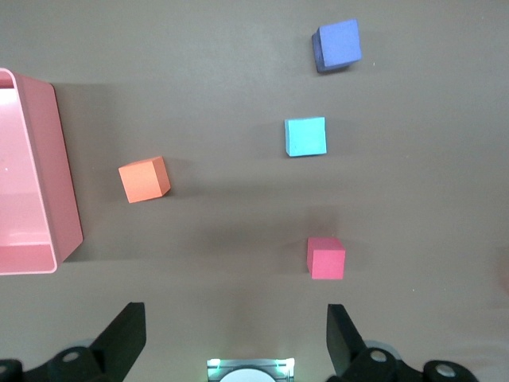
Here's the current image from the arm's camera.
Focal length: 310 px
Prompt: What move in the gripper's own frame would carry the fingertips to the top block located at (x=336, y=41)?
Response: 13.2cm to the right, 26.7cm up, 32.8cm forward.

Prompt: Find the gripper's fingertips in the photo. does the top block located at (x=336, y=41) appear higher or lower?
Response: Higher.

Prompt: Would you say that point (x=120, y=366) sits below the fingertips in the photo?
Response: Yes.

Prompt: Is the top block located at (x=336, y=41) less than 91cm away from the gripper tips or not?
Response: Yes.

